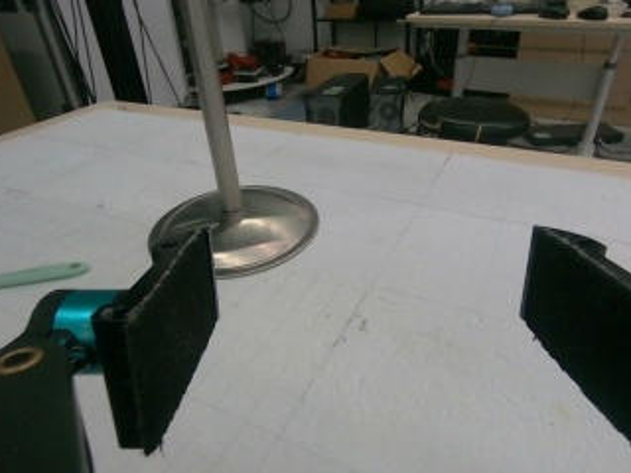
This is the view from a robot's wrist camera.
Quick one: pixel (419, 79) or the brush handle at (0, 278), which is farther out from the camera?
pixel (419, 79)

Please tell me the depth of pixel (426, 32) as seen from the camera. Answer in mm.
2718

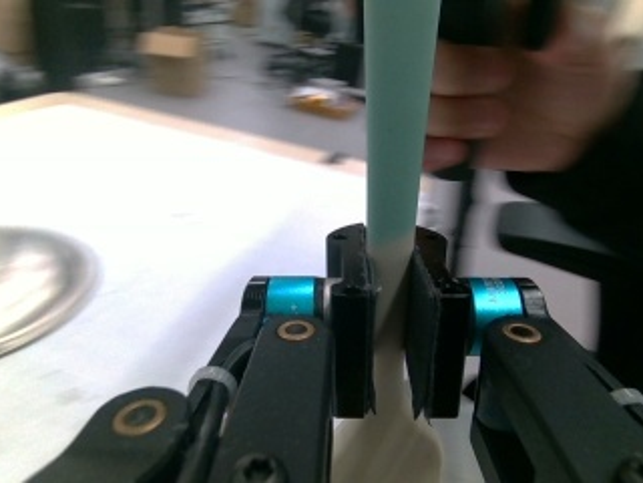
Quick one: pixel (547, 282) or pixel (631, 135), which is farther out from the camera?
pixel (547, 282)

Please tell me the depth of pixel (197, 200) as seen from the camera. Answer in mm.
426

